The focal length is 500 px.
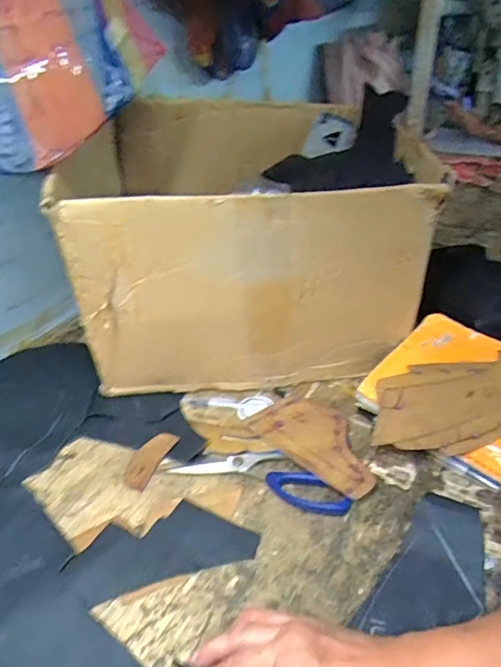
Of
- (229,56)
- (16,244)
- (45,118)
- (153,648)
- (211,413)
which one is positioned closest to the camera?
(153,648)

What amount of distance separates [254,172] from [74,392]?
0.424m

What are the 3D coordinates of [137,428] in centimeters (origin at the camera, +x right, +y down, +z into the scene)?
(-11.9, 10.1, 52.4)

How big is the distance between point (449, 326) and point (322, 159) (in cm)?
30.0

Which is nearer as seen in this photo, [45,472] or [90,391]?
[45,472]

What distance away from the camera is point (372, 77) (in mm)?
1247

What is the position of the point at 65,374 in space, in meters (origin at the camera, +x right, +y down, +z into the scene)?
(-0.222, 0.050, 0.593)

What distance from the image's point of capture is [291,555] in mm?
403

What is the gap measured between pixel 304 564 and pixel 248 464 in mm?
109

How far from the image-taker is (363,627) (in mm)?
354

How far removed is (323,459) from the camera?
0.465 meters

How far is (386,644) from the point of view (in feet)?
1.023

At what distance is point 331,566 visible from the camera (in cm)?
39.2

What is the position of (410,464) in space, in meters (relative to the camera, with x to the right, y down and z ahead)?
(0.153, 0.125, 0.474)

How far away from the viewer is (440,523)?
39.9 cm

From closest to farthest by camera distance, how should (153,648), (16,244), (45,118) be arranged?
1. (153,648)
2. (45,118)
3. (16,244)

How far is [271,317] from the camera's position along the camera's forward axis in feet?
1.613

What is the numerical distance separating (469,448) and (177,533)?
26.8 centimetres

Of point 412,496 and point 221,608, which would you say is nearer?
point 221,608

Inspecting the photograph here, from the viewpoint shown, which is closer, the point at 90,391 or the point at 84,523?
the point at 84,523

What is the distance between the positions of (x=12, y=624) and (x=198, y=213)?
34.5 cm

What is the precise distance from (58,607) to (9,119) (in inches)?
15.04

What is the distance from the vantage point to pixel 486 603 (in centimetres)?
36.4
